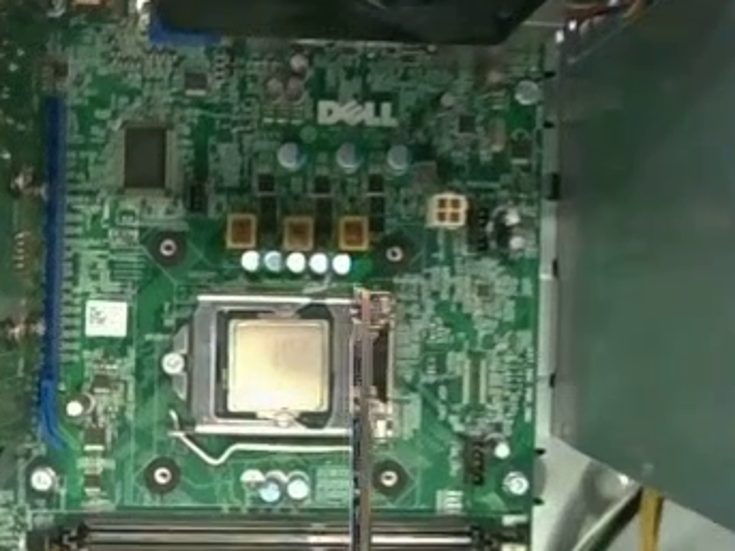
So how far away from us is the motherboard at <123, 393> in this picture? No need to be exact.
The camera sees the motherboard at <123, 393> at a depth of 27 centimeters.
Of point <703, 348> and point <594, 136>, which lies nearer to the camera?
Comparing point <703, 348> and point <594, 136>, the smaller distance from the camera belongs to point <703, 348>.
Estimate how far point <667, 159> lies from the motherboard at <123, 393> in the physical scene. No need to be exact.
As the crow flies, the motherboard at <123, 393> to point <667, 159> is 18 centimeters.
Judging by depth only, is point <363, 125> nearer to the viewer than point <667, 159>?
No
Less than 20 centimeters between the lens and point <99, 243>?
No
